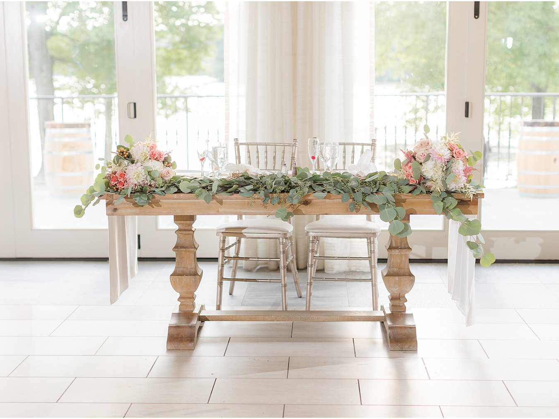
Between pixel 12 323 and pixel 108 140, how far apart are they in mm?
1562

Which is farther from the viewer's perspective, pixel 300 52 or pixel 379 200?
pixel 300 52

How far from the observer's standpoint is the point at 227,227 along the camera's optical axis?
3052 mm

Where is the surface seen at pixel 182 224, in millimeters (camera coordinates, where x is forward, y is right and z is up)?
(2726, -435, -69)

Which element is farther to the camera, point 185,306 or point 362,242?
point 362,242

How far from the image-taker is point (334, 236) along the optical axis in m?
2.99

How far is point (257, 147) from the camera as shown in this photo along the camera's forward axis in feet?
11.4

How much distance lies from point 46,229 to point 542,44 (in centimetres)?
359

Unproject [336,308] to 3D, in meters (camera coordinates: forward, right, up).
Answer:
(3.23, 0.30, -0.53)

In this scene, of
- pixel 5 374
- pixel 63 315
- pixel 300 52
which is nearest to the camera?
pixel 5 374

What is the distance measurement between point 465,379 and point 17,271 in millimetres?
2948

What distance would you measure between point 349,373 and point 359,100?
77.7 inches

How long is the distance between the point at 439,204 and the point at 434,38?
1951 millimetres

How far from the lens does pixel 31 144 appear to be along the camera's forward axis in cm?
416

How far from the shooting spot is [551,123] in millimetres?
4051

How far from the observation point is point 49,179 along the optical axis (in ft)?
13.7

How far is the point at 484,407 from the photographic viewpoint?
7.04 ft

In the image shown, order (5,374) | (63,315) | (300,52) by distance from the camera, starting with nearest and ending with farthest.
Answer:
1. (5,374)
2. (63,315)
3. (300,52)

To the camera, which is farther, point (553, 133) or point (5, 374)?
point (553, 133)

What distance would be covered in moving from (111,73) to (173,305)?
68.2 inches

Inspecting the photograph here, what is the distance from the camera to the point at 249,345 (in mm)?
2715

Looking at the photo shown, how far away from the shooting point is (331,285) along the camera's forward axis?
12.1 ft

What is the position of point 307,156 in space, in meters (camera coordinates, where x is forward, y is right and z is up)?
(3.90, 0.18, 0.34)
